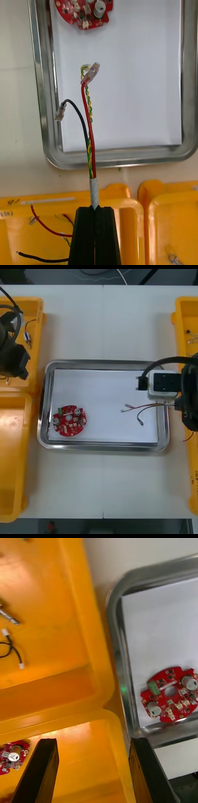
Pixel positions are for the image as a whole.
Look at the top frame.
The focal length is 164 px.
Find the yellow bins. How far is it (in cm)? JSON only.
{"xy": [123, 199], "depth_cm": 24.0}
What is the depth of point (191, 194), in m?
0.243
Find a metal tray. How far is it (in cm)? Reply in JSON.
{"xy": [44, 137], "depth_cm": 25.7}
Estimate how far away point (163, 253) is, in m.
0.332
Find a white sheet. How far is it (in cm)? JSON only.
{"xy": [136, 82], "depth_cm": 27.6}
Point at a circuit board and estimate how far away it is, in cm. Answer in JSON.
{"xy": [84, 10], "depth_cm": 24.7}
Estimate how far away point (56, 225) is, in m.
0.313
